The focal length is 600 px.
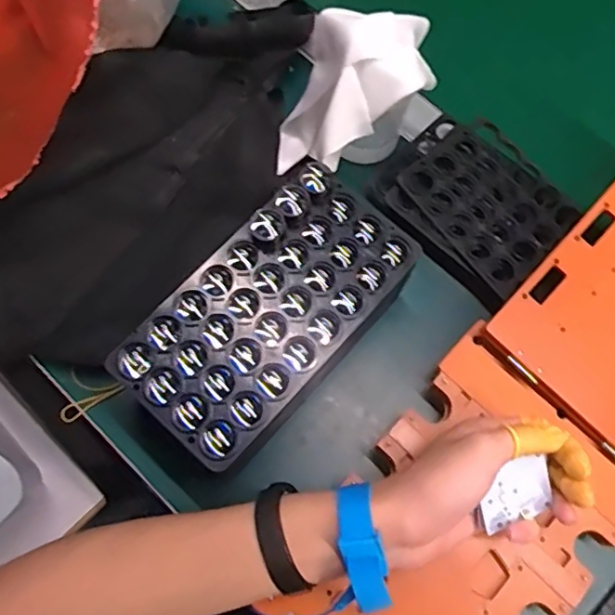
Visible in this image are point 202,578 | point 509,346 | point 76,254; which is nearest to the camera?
point 202,578

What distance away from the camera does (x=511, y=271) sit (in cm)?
46.4

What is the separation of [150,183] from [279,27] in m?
0.17

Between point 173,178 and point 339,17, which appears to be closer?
point 339,17

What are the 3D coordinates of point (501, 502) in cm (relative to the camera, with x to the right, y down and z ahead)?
(11.8, 11.8, 36.6)

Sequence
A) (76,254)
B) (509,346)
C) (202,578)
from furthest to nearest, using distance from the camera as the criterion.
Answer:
(76,254) > (509,346) > (202,578)

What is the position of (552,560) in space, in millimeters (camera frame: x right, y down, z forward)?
(160, 166, 394)

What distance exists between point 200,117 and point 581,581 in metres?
0.43

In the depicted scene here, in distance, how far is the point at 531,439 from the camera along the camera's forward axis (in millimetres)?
347

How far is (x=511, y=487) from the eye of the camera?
1.200 feet

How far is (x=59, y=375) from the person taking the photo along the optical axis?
17.76 inches

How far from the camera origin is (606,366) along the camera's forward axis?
1.359 ft

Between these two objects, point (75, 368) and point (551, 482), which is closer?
point (551, 482)

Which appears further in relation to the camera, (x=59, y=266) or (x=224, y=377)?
(x=59, y=266)

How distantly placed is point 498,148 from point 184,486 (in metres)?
0.36

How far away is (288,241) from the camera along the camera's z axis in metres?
0.40

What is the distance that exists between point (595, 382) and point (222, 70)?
0.38 meters

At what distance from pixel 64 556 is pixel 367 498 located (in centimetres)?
18.4

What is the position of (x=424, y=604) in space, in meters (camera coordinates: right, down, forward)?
(0.075, 0.190, 0.385)

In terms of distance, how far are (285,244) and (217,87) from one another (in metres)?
0.18

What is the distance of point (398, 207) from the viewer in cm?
48.3

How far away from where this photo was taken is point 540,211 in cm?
47.6

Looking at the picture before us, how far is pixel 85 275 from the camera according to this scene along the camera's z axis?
1.512 ft
